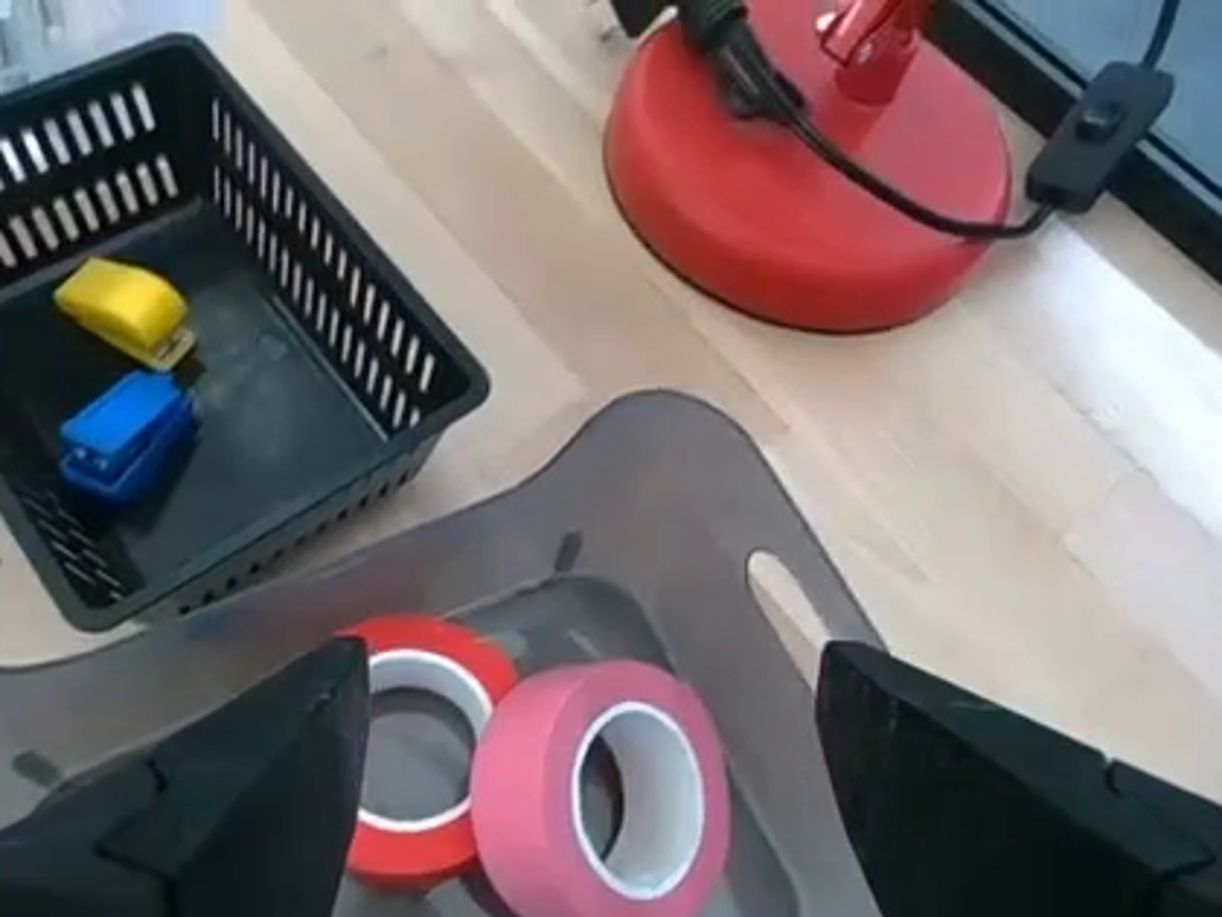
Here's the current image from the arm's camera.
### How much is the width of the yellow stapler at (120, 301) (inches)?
About 1.0 in, judging by the image.

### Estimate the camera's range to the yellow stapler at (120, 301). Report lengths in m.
Approximately 0.272 m.

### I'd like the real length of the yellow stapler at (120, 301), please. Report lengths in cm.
I make the yellow stapler at (120, 301) about 3.9 cm.

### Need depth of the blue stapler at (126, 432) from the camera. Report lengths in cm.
Roughly 25.4 cm from the viewpoint.

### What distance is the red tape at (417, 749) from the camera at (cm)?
The depth is 23.9 cm.

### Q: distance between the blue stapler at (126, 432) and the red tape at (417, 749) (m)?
Around 0.115 m.

